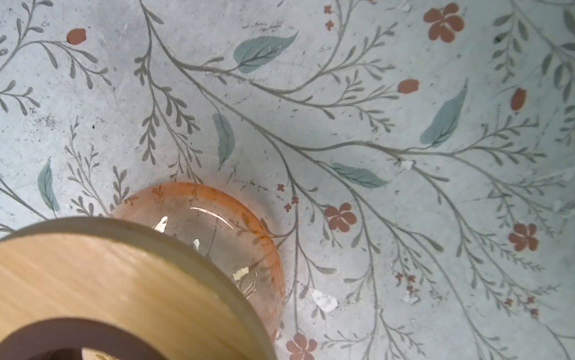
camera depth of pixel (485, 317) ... 187 mm
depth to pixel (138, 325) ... 66 mm
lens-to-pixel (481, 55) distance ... 172 mm
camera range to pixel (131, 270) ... 64 mm
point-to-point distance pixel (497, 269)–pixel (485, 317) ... 25 mm
